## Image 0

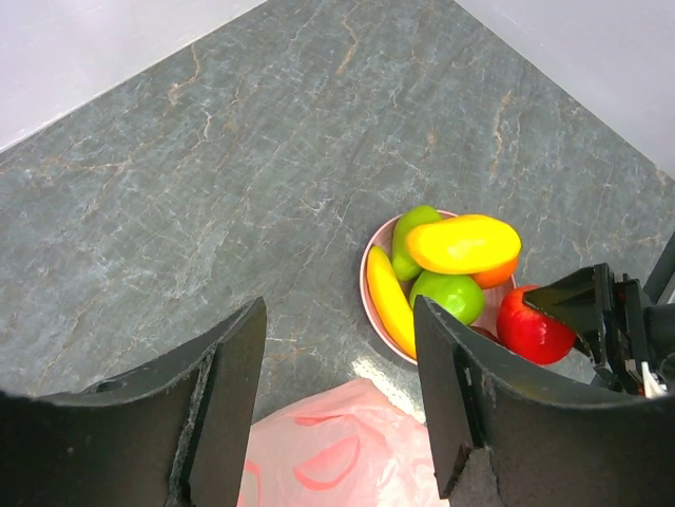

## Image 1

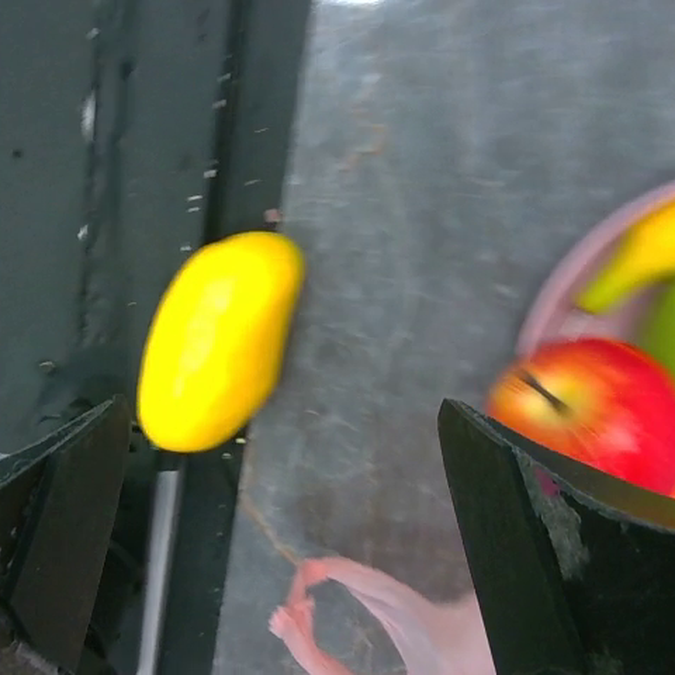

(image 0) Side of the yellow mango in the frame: right.
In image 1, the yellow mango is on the left.
